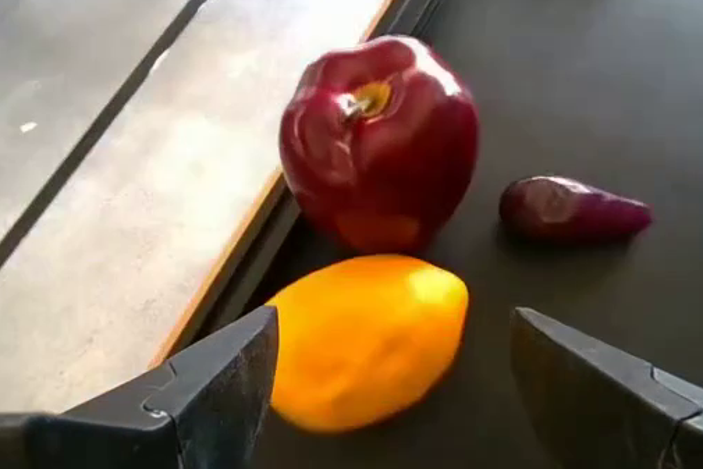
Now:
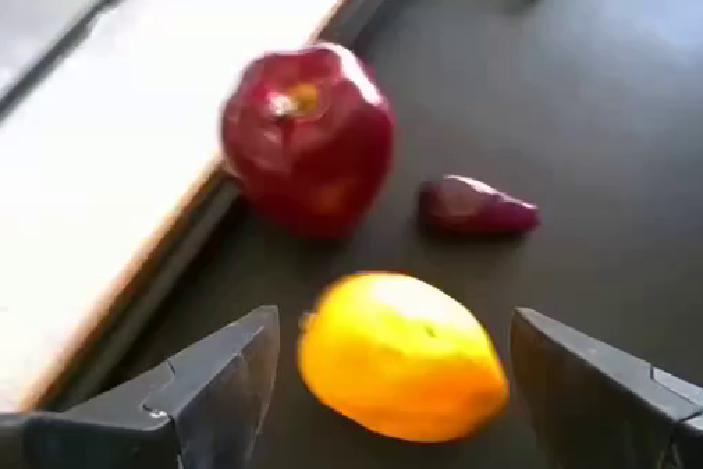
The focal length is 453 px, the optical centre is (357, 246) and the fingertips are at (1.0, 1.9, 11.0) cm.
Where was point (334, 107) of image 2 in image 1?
[409, 103]
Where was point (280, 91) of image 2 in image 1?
[345, 91]
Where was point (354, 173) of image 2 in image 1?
[432, 175]
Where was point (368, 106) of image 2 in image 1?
[448, 100]
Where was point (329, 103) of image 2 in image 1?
[402, 99]
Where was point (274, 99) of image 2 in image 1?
[339, 100]
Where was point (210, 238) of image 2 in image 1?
[274, 261]
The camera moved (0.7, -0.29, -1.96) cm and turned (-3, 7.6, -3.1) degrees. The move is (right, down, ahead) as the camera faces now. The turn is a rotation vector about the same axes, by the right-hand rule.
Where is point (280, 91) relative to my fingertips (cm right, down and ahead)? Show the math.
Same point in image 1: (345, 91)
Lens distortion: small
With the camera's turn undone = (345, 91) rotated by (3, -7.6, 3.1) degrees = (293, 60)
Disparity in y = 60 - 91 = -31 px
Pixels from centre = 60 - 246 = -186 px
Depth = (focal length · move down - pixels from centre · move ahead) / disparity = (453 · (-0.29) - (-186) · (-1.96)) / (-31) = (-131.37 - 364.56) / (-31) = -495.93 / (-31) = 16.0 cm
Right of the camera = (x - centre x) · depth / focal length = (280 - 357) · 16.0 / 453 = -2.7 cm
Down from the camera = (y - centre y) · depth / focal length = (91 - 246) · 16.0 / 453 = -5.5 cm
Offset = (right, down, depth) - fingertips = (-2.7, -5.5, 16.0) - (1.0, 1.9, 11.0) = (-3.7, -7.4, 5.0) cm
Between the fingers? no
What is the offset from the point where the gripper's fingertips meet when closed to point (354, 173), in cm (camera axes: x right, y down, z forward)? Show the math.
Same point in image 1: (432, 175)
Lens distortion: small
With the camera's turn undone = (432, 175) rotated by (3, -7.6, 3.1) degrees = (376, 154)
Disparity in x = 376 - 354 = 22 px
Pixels from centre = 376 - 357 = 19 px
Depth = (focal length · move right - pixels from centre · move ahead) / disparity = (453 · 0.7 - 19 · (-1.96)) / 22 = (317.1 - (-37.24)) / 22 = 354.34 / 22 = 16.1 cm
Right of the camera = (x - centre x) · depth / focal length = (354 - 357) · 16.1 / 453 = -0.1 cm
Down from the camera = (y - centre y) · depth / focal length = (173 - 246) · 16.1 / 453 = -2.6 cm
Offset = (right, down, depth) - fingertips = (-0.1, -2.6, 16.1) - (1.0, 1.9, 11.0) = (-1.1, -4.5, 5.1) cm
Between the fingers? no
